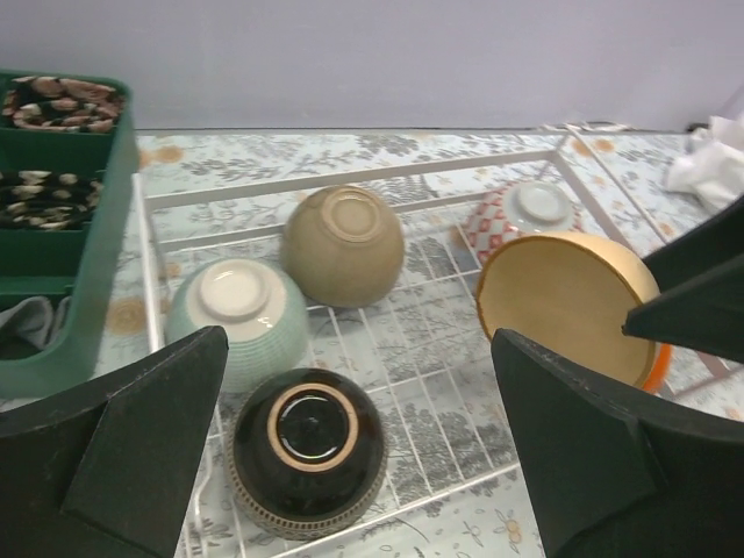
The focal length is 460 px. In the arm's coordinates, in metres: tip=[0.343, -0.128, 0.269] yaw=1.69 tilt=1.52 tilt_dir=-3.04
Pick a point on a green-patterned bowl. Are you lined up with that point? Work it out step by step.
Green-patterned bowl: pixel (241, 295)
Going straight down, the gripper lands at: (312, 459)
Error right in the picture ≈ -0.058 m
Error up in the picture ≈ 0.107 m
Picture right, in the arm's axes = (cos(yaw), sin(yaw)) = (cos(1.69), sin(1.69)) = (-0.119, 0.993)
Picture up, in the arm's axes = (-sin(yaw), cos(yaw)) = (-0.993, -0.119)
Move = error right × picture right + error up × picture up = -0.058 × (-0.119, 0.993) + 0.107 × (-0.993, -0.119) = (-0.099, -0.070) m
New position = tip + move = (0.343, -0.128) + (-0.099, -0.070) = (0.244, -0.198) m
Length of the move = √((-0.099)² + (-0.070)²) = 0.121 m
Lined up (within 0.02 m)? 0.121 ≥ 0.02, so no
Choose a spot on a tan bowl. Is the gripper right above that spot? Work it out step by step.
Tan bowl: pixel (342, 241)
Going straight down, the gripper lands at: (312, 459)
Error right in the picture ≈ 0.010 m
Error up in the picture ≈ 0.162 m
Picture right, in the arm's axes = (cos(yaw), sin(yaw)) = (cos(1.69), sin(1.69)) = (-0.119, 0.993)
Picture up, in the arm's axes = (-sin(yaw), cos(yaw)) = (-0.993, -0.119)
Move = error right × picture right + error up × picture up = 0.010 × (-0.119, 0.993) + 0.162 × (-0.993, -0.119) = (-0.162, -0.009) m
New position = tip + move = (0.343, -0.128) + (-0.162, -0.009) = (0.181, -0.137) m
Length of the move = √((-0.162)² + (-0.009)²) = 0.162 m
Lined up (within 0.02 m)? 0.162 ≥ 0.02, so no
